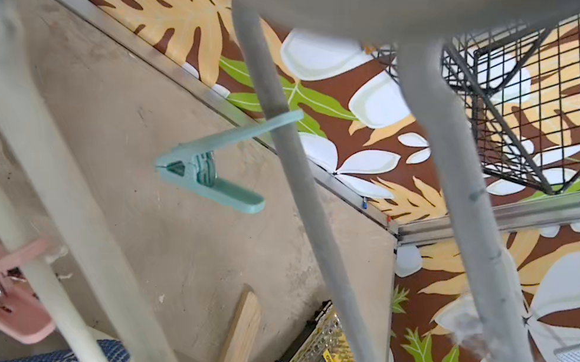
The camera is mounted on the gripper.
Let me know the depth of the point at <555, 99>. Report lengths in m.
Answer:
That's 0.455m.
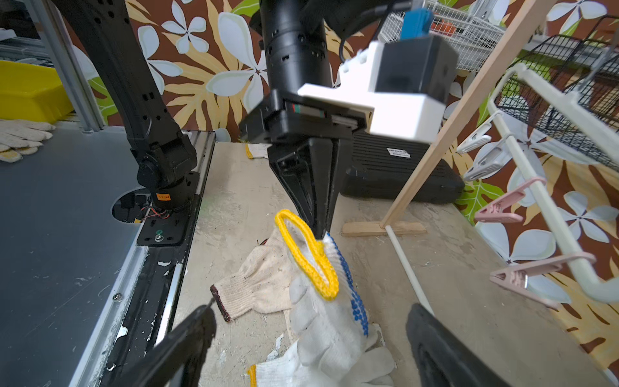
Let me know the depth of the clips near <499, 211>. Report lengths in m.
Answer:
That's 0.251m.
